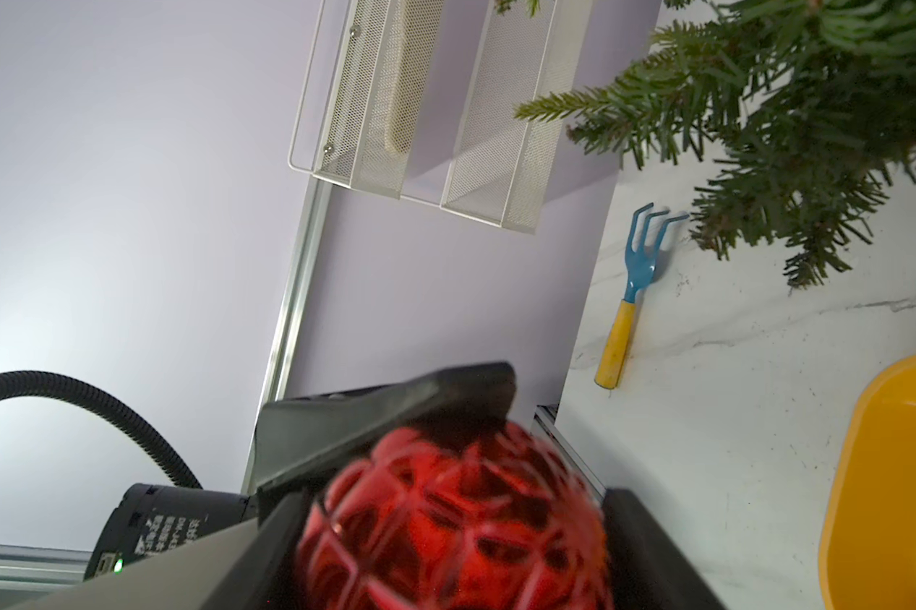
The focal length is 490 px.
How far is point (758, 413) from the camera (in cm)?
39.8
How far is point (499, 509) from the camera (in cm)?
7.3
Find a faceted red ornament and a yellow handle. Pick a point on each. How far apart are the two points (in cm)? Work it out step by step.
Faceted red ornament: at (451, 556), depth ≈ 6.9 cm
Yellow handle: at (615, 351), depth ≈ 57.3 cm
Offset in the image plane ≈ 20.5 cm
Depth offset = 57.3 − 6.9 = 50.4 cm
Total distance = √(offset in the image plane² + depth offset²) = √(20.5² + 50.4²) = 54.4 cm
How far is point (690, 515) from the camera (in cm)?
43.9
